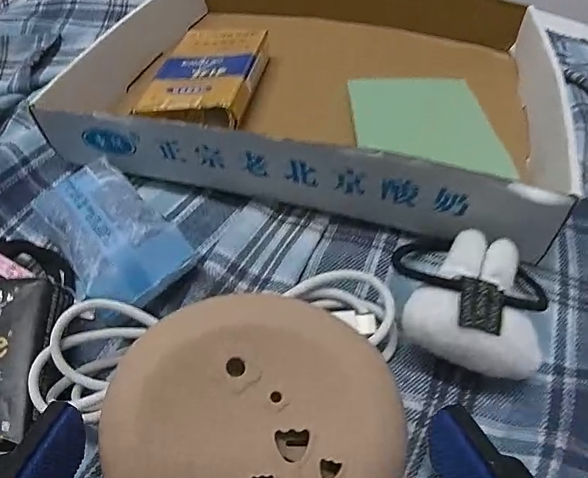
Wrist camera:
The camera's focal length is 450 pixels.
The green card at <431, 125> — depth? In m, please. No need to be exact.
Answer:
0.21 metres
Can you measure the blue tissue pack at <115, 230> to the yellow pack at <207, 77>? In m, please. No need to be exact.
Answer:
0.11 metres
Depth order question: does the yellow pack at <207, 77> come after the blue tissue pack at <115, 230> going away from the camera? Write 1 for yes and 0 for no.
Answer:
1
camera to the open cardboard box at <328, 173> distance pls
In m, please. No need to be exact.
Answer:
0.16 metres
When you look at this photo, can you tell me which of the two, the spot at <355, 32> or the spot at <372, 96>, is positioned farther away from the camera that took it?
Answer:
The spot at <355, 32>
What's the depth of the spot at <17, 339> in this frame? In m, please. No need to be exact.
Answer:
0.13 metres
